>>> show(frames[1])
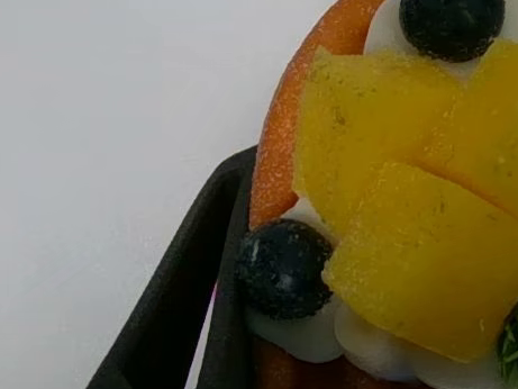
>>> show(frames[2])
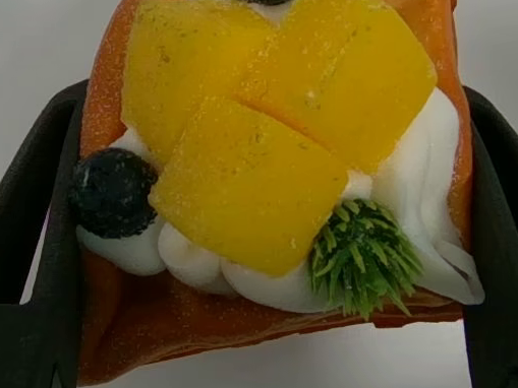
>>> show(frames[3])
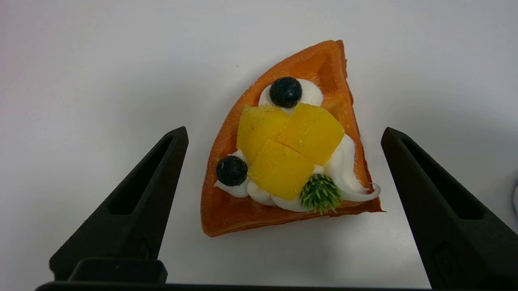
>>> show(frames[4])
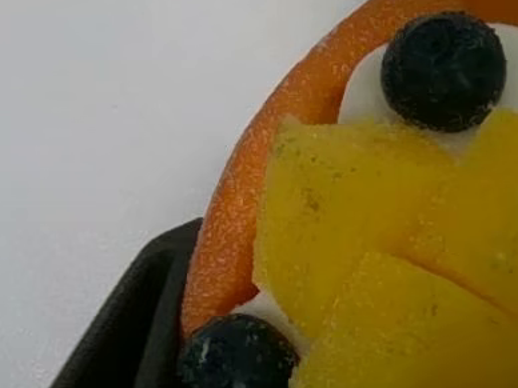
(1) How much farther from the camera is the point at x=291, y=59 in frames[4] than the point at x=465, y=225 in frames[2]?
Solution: 6.2 cm
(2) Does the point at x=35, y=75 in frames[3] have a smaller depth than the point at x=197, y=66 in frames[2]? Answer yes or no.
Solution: no
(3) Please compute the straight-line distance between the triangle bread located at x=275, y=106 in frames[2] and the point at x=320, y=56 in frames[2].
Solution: 0.9 cm
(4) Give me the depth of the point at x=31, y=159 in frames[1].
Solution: 20.5 cm
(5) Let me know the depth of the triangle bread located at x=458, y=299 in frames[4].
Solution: 8.3 cm
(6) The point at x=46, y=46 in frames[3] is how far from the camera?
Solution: 20.1 cm
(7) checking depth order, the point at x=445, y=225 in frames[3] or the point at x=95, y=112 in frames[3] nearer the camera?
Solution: the point at x=445, y=225 in frames[3]
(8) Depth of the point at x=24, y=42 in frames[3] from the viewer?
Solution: 20.5 cm
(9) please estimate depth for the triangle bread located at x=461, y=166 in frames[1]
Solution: 8.7 cm
